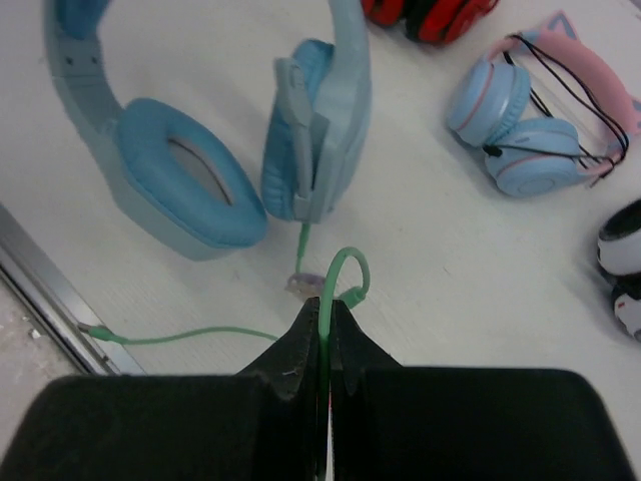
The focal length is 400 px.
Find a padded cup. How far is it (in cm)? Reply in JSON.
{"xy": [147, 124], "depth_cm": 23.6}
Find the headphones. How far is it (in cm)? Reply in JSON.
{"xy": [156, 155], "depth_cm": 22.8}
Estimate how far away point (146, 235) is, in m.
0.370
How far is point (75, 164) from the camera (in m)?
0.376
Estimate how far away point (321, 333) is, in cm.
10.6
